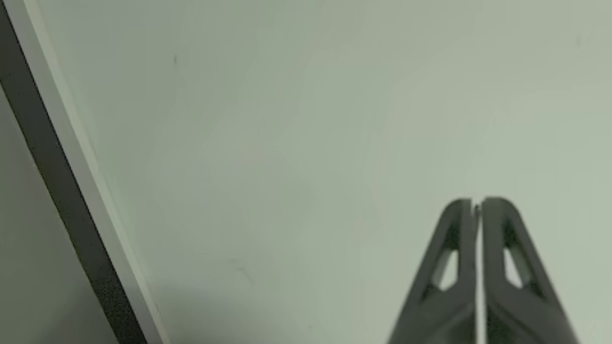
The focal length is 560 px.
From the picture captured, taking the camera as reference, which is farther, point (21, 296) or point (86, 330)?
point (86, 330)

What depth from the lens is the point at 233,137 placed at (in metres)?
0.680

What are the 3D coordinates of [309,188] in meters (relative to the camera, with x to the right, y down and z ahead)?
(0.005, 0.019, 0.692)

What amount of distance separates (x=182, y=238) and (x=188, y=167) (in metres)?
0.112

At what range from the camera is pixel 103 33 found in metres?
0.650

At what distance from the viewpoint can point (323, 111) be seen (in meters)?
0.633

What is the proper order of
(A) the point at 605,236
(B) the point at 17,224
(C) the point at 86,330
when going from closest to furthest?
(A) the point at 605,236, (B) the point at 17,224, (C) the point at 86,330

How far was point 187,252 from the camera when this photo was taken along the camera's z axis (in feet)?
2.596

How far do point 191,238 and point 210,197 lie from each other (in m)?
0.075

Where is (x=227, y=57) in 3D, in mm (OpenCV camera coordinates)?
(-79, -120, 628)

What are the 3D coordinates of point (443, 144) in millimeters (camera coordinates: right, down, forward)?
(150, -31, 618)

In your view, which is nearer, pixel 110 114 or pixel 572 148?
pixel 572 148

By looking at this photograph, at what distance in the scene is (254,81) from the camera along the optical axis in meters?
0.636

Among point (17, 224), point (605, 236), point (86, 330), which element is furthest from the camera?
point (86, 330)

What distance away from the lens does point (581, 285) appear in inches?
26.27

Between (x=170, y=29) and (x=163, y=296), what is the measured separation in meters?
0.390

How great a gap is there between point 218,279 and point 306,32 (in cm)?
37.4

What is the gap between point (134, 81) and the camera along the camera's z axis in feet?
2.204

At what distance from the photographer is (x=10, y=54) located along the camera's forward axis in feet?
2.240

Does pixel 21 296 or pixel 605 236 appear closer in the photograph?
pixel 605 236

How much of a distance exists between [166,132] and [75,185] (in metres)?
0.145

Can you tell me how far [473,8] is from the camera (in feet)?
1.745

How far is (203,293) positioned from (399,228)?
295mm
